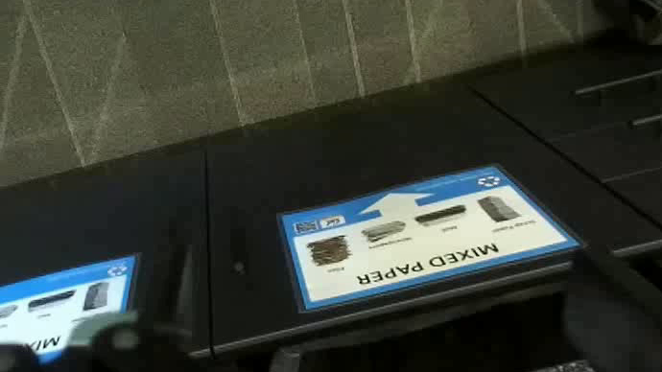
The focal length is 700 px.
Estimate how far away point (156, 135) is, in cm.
131.8
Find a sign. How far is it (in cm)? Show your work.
Position in the image: (457, 223)
Edges: (291, 264), (536, 205)
Size in the image = √((536 − 291)² + (264 − 205)²) = 252 px
True size ≈ 28.0 cm
Depth = focal length × true size ÷ size in the image = 700 × 28.0 ÷ 252 = 77.8 cm
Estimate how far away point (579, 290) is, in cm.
15.6
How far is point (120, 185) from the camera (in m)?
1.153
